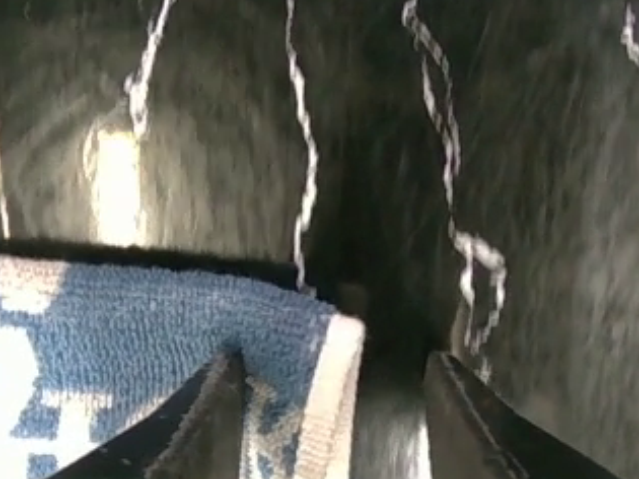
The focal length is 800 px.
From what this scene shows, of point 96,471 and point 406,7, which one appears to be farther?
point 406,7

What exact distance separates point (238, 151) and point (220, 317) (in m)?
0.03

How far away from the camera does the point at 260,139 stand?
0.468ft

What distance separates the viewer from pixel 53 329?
149mm

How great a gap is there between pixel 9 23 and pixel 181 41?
1.21 inches

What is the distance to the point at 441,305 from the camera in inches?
5.80

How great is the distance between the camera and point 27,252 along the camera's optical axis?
152 millimetres

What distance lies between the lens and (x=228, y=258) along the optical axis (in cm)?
14.9

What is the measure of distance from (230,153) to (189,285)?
25 millimetres

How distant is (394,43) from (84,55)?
0.05 metres

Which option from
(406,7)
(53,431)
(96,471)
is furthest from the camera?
(53,431)

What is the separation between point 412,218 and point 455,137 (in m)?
0.02

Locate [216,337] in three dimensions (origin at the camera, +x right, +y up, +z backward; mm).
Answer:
(-19, -18, -147)

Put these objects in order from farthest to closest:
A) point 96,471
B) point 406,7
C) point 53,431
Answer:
point 53,431 → point 406,7 → point 96,471

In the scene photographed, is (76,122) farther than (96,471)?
Yes

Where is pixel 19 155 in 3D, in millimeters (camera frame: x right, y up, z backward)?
(-55, 15, -148)

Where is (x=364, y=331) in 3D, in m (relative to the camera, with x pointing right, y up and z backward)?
(0.008, -0.017, -0.143)

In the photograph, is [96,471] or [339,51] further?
[339,51]

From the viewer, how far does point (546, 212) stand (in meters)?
0.14

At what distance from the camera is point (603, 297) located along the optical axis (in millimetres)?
144

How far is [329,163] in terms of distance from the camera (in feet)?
0.47

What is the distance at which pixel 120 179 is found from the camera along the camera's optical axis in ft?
0.48

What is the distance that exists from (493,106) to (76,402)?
0.10 metres
